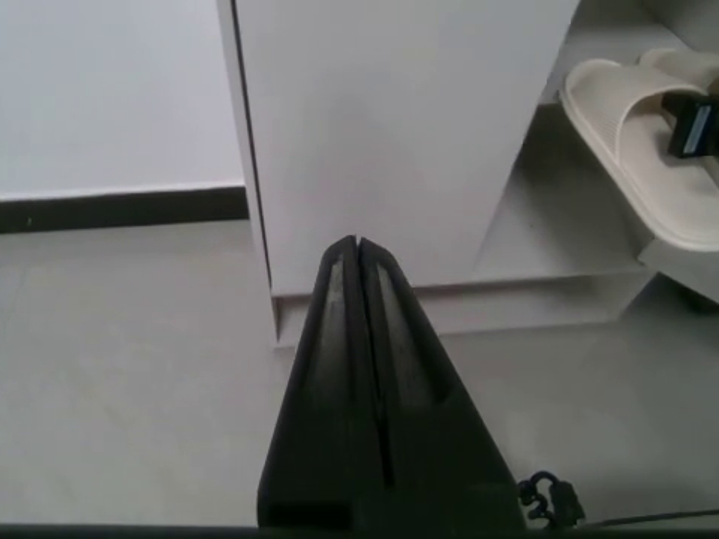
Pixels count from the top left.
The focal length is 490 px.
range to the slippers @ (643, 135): 15.9 inches
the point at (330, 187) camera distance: 17.1 inches
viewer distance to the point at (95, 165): 25.7 inches
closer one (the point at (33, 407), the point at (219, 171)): the point at (33, 407)
